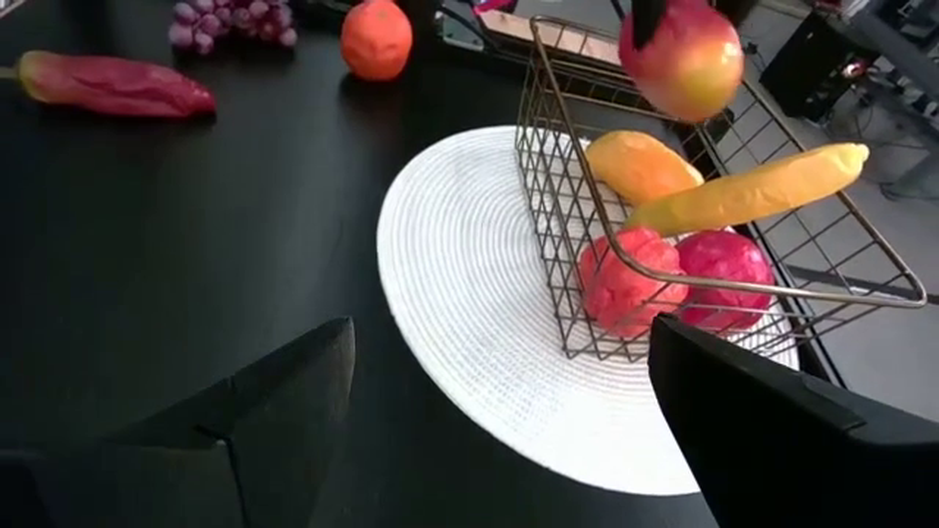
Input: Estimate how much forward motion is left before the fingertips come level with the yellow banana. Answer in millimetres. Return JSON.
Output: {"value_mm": 240}
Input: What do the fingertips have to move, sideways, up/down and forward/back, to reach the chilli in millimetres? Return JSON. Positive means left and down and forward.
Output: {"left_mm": 280, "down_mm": -53, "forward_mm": 281}
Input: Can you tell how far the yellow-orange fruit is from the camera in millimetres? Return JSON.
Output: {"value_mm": 444}
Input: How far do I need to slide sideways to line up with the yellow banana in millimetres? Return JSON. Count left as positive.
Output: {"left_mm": -191}
